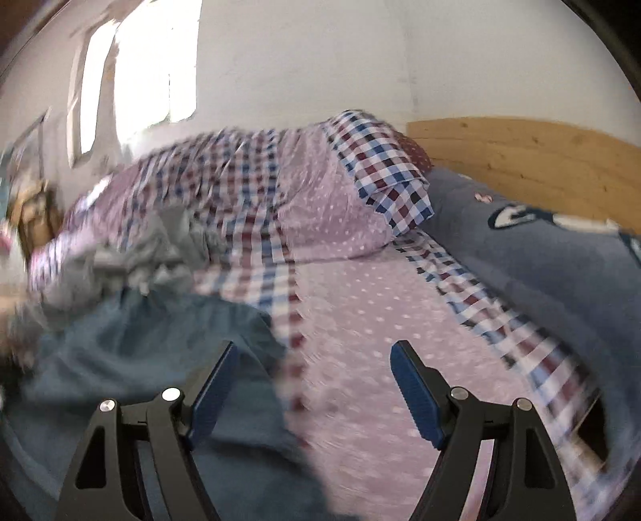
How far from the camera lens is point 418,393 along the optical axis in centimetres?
7.9

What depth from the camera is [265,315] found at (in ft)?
1.134

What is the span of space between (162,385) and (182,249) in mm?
368

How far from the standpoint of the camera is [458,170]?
782mm

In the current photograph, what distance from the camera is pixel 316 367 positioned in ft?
0.889

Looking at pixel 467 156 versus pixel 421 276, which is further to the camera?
pixel 467 156

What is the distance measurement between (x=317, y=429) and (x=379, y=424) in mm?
57

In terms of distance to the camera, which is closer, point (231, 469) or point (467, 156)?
point (231, 469)

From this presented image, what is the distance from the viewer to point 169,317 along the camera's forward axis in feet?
1.086

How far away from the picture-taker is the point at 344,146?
1.929 ft

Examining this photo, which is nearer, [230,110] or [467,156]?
[467,156]

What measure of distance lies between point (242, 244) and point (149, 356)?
36.8 cm

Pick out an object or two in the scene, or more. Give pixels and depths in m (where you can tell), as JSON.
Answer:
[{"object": "navy pillow", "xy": [541, 261]}, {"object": "wooden headboard", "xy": [521, 152]}, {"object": "lilac dotted sheet", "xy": [381, 313], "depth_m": 0.358}, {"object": "window", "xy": [156, 68]}]

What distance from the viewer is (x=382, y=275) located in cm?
46.2

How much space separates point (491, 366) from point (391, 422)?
5.73 inches

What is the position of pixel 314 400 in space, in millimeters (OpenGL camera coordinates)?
(-2, -123, -229)

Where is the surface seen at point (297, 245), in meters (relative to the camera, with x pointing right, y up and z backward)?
(-0.044, 0.078, -0.585)

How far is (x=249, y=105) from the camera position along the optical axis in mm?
956
